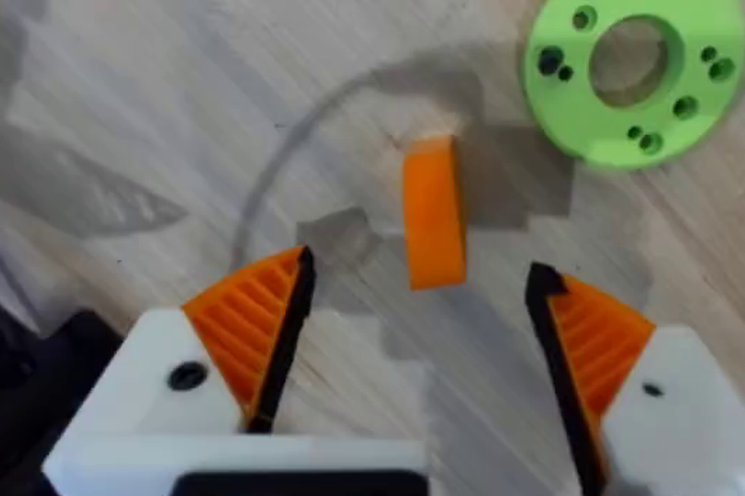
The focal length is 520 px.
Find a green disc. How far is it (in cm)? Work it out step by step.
Position in the image: (629, 138)
Endpoints: (525, 85), (738, 85)
Span in pixels = 738 - 525 = 213 px
True span ≈ 8.6 cm
Distance = focal length · true span / span in pixels = 520 · 8.6 / 213 = 21.0 cm
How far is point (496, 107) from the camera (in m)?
0.239
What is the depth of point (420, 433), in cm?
30.5
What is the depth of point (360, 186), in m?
0.258
